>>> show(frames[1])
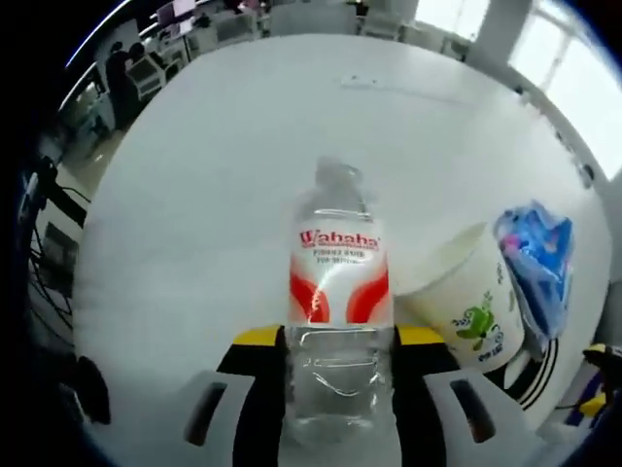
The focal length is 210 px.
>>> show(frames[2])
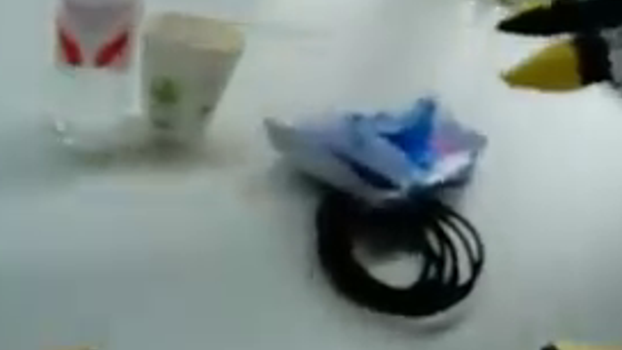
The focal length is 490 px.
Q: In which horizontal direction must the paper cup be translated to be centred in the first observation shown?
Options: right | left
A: left
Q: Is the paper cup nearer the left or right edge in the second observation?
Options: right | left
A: left
